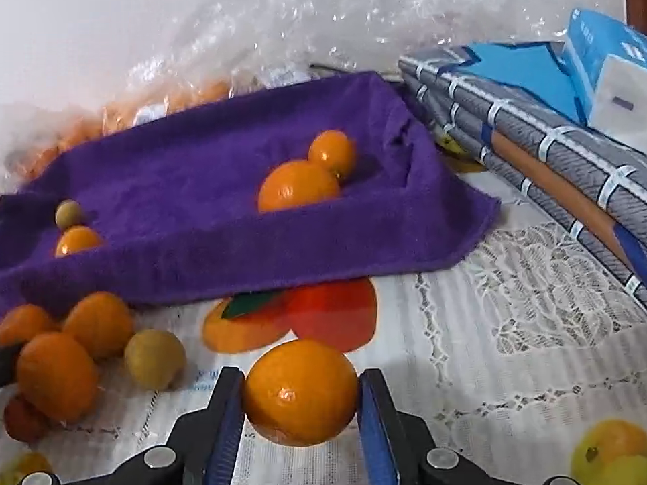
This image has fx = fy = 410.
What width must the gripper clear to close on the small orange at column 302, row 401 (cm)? 3.0 centimeters
